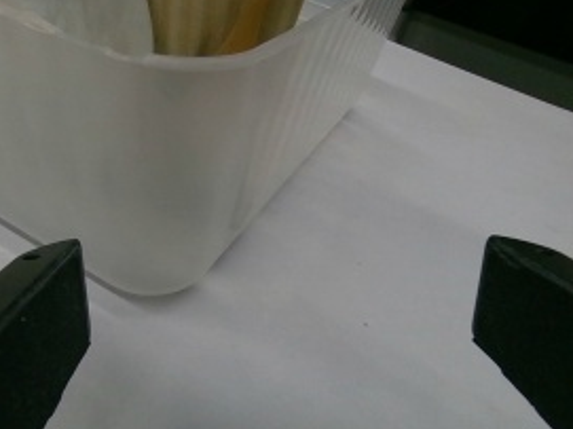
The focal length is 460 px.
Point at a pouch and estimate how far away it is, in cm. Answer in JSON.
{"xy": [218, 5], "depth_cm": 12.3}
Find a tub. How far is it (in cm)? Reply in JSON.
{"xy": [113, 153], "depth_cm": 11.0}
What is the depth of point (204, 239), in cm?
14.2
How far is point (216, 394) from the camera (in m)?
0.140
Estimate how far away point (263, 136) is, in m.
0.136
